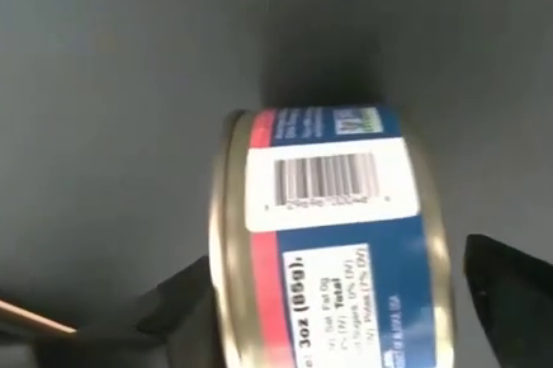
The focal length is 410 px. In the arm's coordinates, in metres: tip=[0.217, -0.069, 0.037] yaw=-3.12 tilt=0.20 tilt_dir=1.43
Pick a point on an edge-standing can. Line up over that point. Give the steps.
Edge-standing can: at (326, 256)
Spot straight below the gripper: (361, 252)
Offset right in the image ≈ -0.009 m
Offset up in the image ≈ 0.019 m
Image right, in the arm's axes = (cos(yaw), sin(yaw)) = (cos(-3.12), sin(-3.12)) = (-1.000, -0.022)
Image up, in the arm's axes = (-sin(yaw), cos(yaw)) = (0.022, -1.000)
Move = offset right × image right + offset up × image up = -0.009 × (-1.000, -0.022) + 0.019 × (0.022, -1.000) = (0.009, -0.019) m
New position = tip + move = (0.217, -0.069) + (0.009, -0.019) = (0.226, -0.088) m
Length of the move = √(0.009² + (-0.019)²) = 0.021 m
Lined up before the move (within 0.02 m)? 0.021 ≥ 0.02, so no
